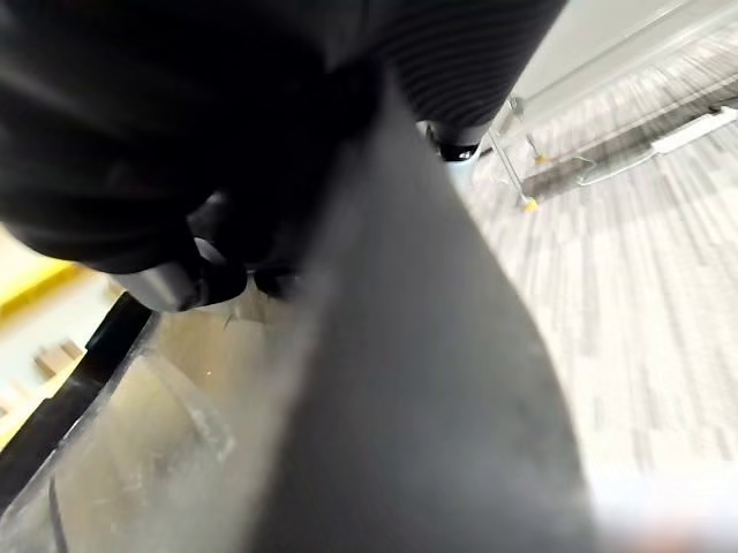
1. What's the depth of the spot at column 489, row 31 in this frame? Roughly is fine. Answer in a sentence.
It's about 7 cm away.
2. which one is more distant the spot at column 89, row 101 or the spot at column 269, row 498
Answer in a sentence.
The spot at column 269, row 498 is further away.
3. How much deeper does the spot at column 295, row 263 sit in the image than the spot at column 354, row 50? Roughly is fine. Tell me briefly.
Roughly 2 cm farther from the camera.
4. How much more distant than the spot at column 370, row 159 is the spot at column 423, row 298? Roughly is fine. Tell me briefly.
3 cm behind.
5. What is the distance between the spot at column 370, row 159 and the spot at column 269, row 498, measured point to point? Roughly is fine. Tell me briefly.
Close to 9 cm.
